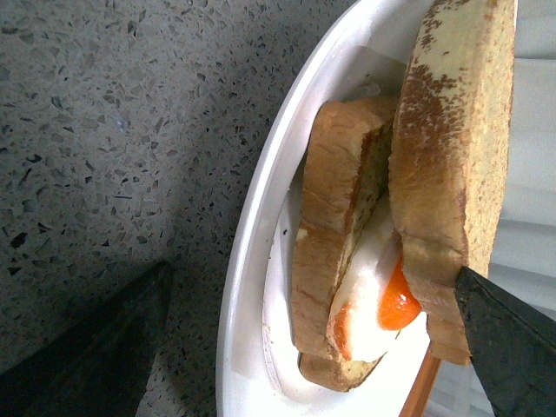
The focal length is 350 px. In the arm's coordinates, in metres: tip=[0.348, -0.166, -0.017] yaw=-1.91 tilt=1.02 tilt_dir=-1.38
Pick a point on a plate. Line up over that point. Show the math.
Plate: at (360, 58)
Spot straight below the gripper: (231, 260)
Error right in the image ≈ 0.019 m
Error up in the image ≈ 0.067 m
Image right, in the arm's axes = (cos(yaw), sin(yaw)) = (cos(-1.91), sin(-1.91)) = (-0.333, -0.943)
Image up, in the arm's axes = (-sin(yaw), cos(yaw)) = (0.943, -0.333)
Move = error right × image right + error up × image up = 0.019 × (-0.333, -0.943) + 0.067 × (0.943, -0.333) = (0.057, -0.040) m
Target = tip + move = (0.348, -0.166) + (0.057, -0.040) = (0.405, -0.206) m
Distance to move = √(0.057² + (-0.040)²) = 0.070 m
Lined up already (within 0.02 m)? 0.070 ≥ 0.02, so no
